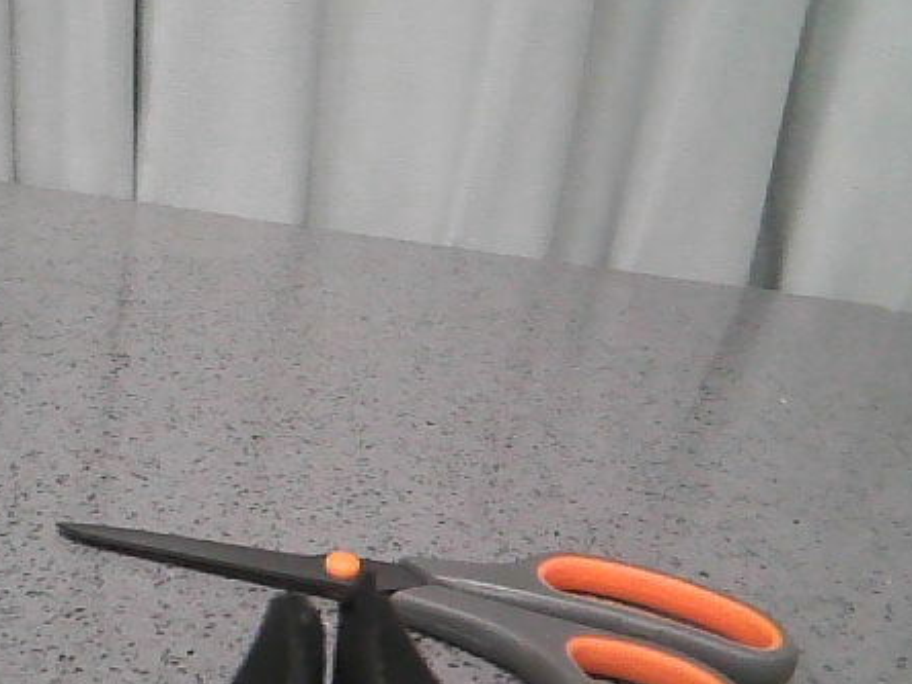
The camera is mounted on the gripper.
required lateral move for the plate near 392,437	not in this picture
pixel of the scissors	498,617
